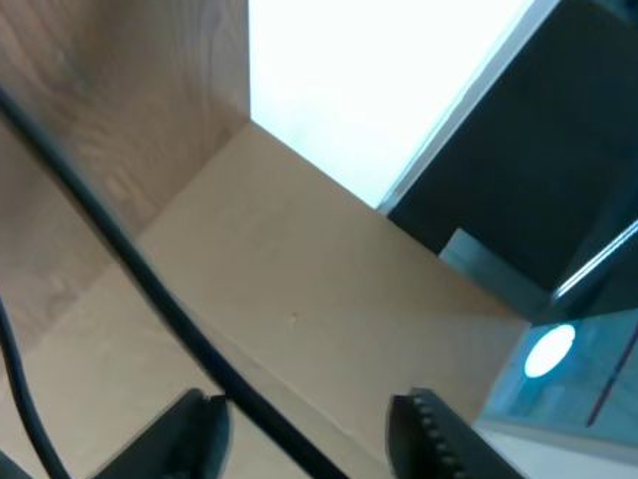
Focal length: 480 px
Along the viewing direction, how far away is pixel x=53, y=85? roughly 51.8 centimeters
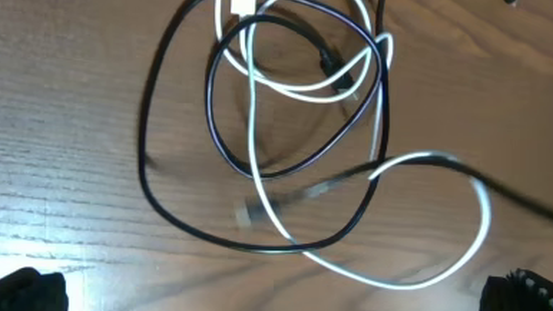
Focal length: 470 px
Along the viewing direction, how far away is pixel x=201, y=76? roughly 26.8 centimeters
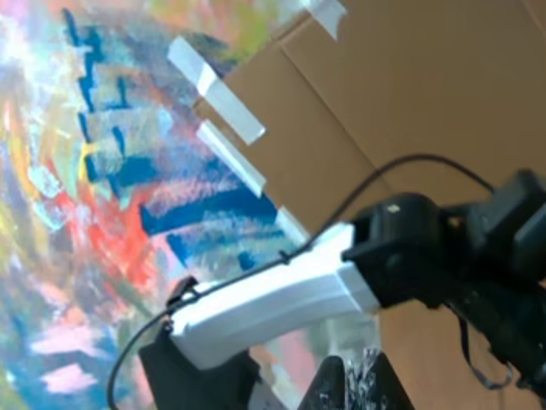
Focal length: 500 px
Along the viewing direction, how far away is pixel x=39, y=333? roughly 131.2 centimeters
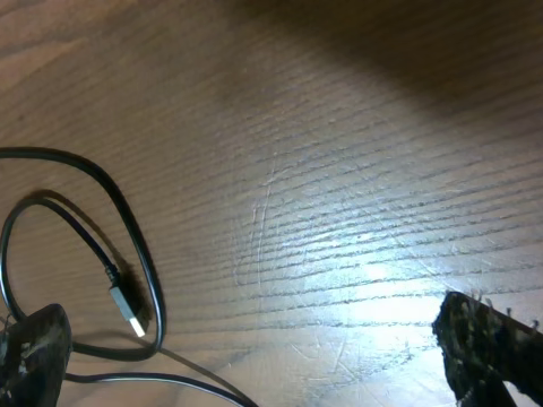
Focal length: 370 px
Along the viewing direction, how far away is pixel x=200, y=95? roughly 16.2 centimeters
